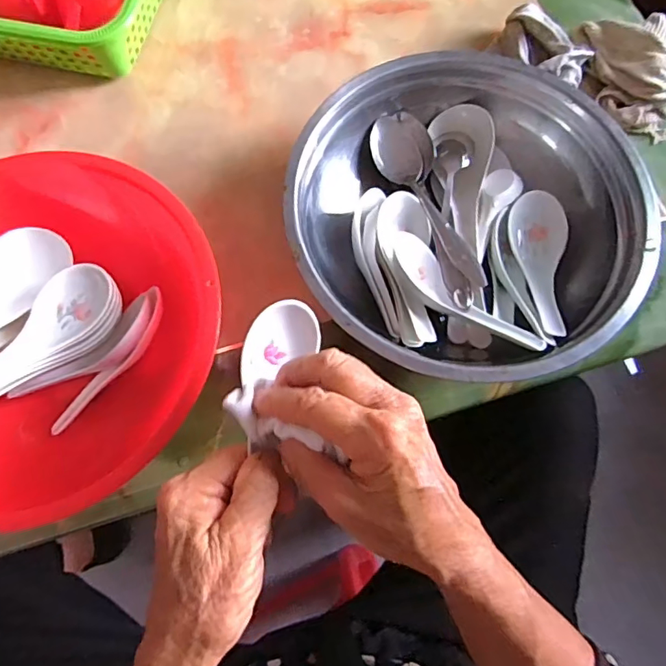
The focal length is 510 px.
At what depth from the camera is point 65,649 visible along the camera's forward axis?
1.494 feet

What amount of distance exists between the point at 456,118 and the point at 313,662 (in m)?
0.439

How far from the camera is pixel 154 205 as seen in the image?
358 millimetres

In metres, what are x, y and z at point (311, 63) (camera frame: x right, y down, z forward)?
(-0.022, -0.264, 0.474)

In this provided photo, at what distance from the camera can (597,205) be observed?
0.389m

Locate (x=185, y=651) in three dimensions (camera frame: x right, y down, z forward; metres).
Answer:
(-0.066, 0.138, 0.234)

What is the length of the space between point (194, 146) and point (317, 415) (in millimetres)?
309

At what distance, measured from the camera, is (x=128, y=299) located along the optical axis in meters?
0.393

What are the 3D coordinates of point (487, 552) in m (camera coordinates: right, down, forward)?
(0.074, 0.105, 0.264)

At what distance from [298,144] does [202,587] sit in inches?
11.65

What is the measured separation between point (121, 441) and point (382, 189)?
0.283 metres

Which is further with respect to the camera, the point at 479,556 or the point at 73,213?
the point at 73,213

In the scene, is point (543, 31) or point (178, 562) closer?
point (178, 562)

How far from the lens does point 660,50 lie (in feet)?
1.462

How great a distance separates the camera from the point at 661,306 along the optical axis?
16.83 inches

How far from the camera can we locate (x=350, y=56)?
1.568 ft

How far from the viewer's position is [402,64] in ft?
1.307

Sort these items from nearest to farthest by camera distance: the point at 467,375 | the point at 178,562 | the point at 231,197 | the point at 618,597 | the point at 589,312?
the point at 178,562 → the point at 467,375 → the point at 589,312 → the point at 231,197 → the point at 618,597

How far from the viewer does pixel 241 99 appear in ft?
1.517

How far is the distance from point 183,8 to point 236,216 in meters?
0.245

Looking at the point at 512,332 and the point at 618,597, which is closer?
the point at 512,332

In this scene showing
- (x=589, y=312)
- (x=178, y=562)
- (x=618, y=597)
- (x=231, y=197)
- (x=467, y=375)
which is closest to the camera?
(x=178, y=562)

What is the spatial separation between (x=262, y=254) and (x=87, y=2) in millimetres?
265
